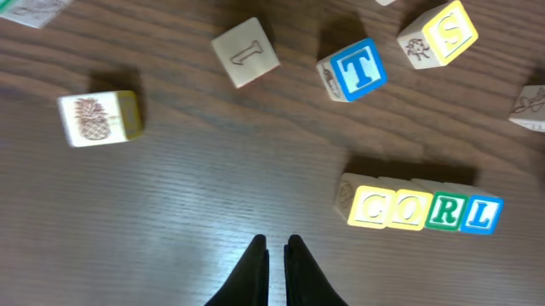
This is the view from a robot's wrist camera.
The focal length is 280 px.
Question: Not the length, the width: how wide is the pineapple-faced cube located at <99, 115>? [cm] Round it. Digits only.
Answer: 3

Question: What's the distance to the yellow-faced cube located at <441, 34> from the camera position? [cm] Round it. Digits only.
Answer: 17

Question: Along the viewing direction, how far away is the pineapple-faced cube located at <99, 115>? [cm] Round it. Digits only.
Answer: 16

